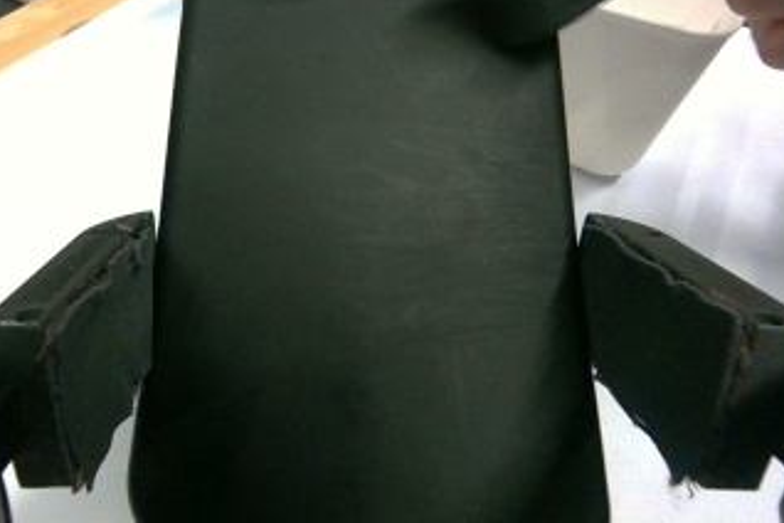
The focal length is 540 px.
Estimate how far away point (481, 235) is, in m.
0.10
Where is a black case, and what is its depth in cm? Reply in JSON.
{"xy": [368, 383], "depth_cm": 9.0}
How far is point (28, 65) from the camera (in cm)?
36.8
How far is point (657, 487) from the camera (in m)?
0.20
